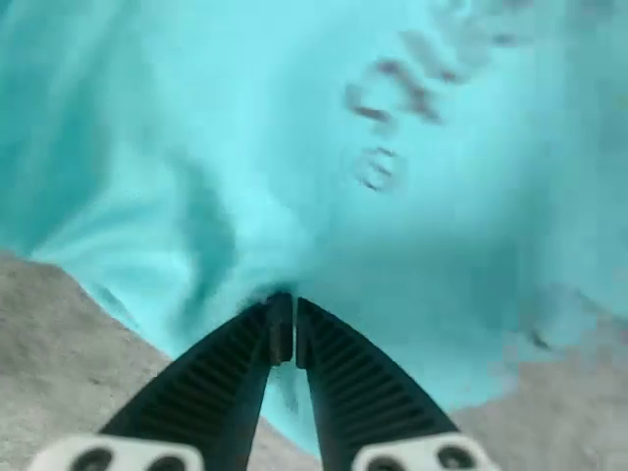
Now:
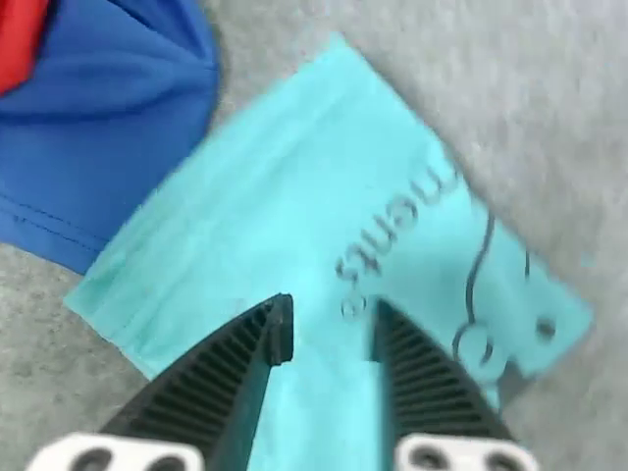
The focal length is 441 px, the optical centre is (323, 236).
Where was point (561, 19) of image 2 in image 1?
out of view
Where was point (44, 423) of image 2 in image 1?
out of view
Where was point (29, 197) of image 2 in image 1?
out of view
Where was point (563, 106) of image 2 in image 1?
out of view
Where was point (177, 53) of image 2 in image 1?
out of view
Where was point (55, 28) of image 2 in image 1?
out of view
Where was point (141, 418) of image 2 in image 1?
on the gripper
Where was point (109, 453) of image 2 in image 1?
on the gripper
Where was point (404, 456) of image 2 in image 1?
on the gripper
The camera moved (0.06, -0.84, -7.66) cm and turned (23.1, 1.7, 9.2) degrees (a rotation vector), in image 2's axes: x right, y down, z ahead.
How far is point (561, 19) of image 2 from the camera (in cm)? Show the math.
In image 1: out of view, so can't triangulate
Depth by eye ≈ 19.3 cm
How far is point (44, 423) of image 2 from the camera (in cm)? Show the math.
In image 1: out of view, so can't triangulate
Depth by eye ≈ 19.6 cm
